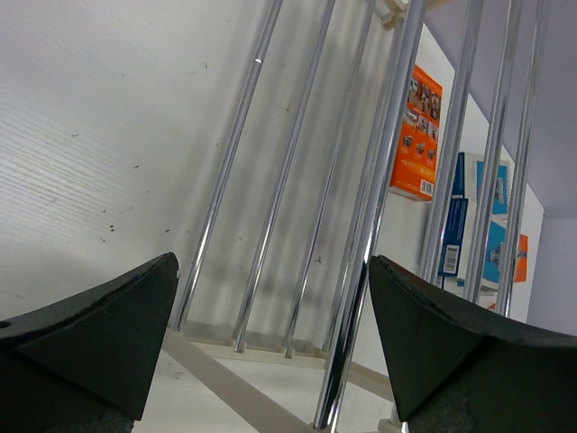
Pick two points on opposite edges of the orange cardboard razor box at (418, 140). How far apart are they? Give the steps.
Real span ≈ 17.4 cm
Edges: (409, 197), (430, 79)
Apparent span = √((430 − 409)² + (197 − 79)²) = 120 px
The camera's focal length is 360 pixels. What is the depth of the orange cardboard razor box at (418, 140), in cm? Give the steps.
Distance = focal length × real span ÷ apparent span = 360 × 17.4 ÷ 120 = 52.2 cm
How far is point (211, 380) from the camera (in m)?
0.19
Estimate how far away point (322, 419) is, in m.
0.14
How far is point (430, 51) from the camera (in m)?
0.54
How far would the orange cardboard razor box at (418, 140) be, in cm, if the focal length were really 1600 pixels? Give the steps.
Distance = focal length × real span ÷ apparent span = 1600 × 17.4 ÷ 120 = 232.0 cm
